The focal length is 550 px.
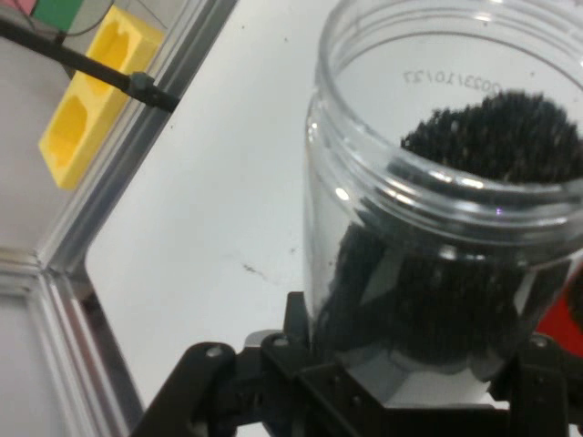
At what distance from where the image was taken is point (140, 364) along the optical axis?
2.170 feet

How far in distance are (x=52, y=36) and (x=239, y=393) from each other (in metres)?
2.335

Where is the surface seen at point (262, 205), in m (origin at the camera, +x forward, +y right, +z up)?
(0.588, -0.031, 0.014)

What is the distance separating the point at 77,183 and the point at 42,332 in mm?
247

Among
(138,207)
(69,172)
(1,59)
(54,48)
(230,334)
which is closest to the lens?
(230,334)

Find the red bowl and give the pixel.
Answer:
(567, 324)

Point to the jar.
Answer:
(437, 208)

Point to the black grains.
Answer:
(496, 136)

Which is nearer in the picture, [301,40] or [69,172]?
[301,40]

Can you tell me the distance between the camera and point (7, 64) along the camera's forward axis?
1.678 meters

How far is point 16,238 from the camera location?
42.71 inches

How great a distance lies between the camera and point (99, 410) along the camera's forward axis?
2.564 ft

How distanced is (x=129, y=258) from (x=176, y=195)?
0.367 ft

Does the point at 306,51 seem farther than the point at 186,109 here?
No

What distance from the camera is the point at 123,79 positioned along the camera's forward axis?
72.8 cm

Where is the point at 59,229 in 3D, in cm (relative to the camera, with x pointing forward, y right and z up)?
(92.7, -38.7, -1.9)

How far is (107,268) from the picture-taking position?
0.753 metres

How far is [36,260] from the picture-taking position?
95.1 centimetres

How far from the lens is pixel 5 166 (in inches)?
50.00

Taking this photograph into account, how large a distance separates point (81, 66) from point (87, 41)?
1554 millimetres
